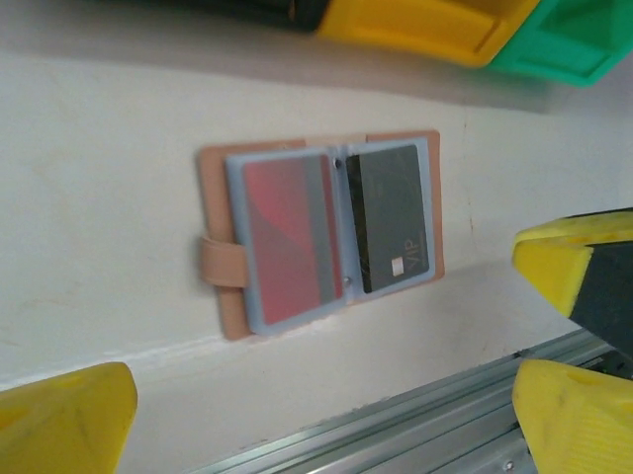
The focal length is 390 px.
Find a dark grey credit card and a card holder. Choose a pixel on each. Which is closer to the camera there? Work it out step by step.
Dark grey credit card: pixel (386, 187), depth ≈ 23.8 cm
Card holder: pixel (282, 266), depth ≈ 20.7 cm
Depths: 20.7 < 23.8
Closer to the camera: card holder
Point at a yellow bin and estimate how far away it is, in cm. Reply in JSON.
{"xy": [462, 32], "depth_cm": 21.3}
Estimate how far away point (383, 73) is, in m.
0.24
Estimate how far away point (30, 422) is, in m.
0.07
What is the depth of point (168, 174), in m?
0.19
